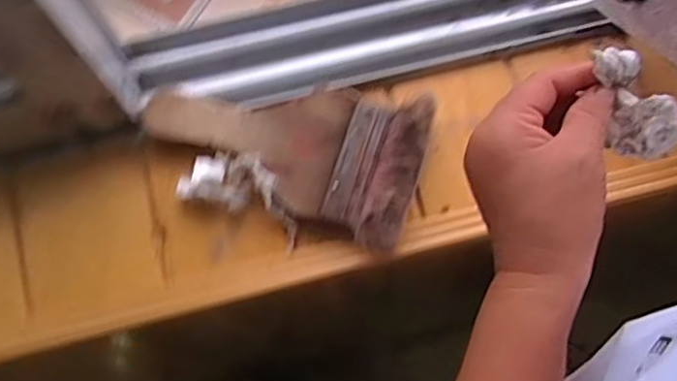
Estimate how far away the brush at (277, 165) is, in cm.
44.1
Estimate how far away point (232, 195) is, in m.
0.429
